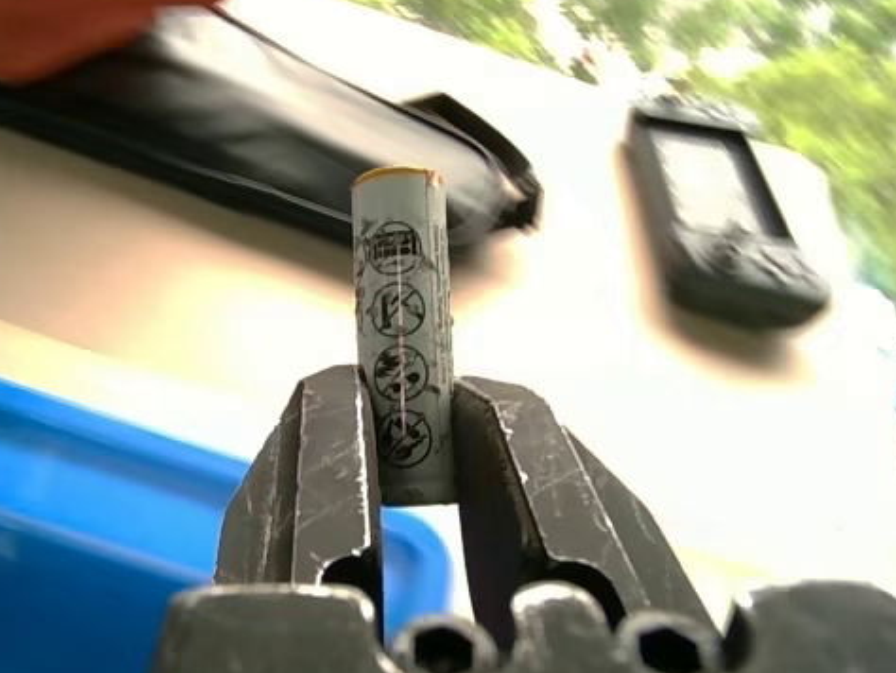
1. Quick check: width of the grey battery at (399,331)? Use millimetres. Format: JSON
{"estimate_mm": 12}
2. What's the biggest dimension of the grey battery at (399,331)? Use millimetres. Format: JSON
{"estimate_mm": 47}
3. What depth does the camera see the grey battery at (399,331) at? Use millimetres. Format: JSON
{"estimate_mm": 100}
